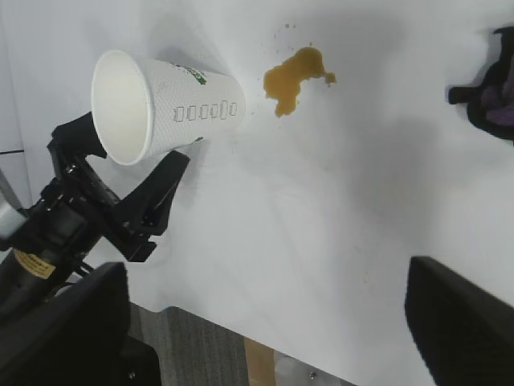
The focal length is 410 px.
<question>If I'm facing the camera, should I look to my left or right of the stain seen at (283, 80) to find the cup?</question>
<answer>Right.</answer>
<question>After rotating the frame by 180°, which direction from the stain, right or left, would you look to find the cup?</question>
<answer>Right.</answer>
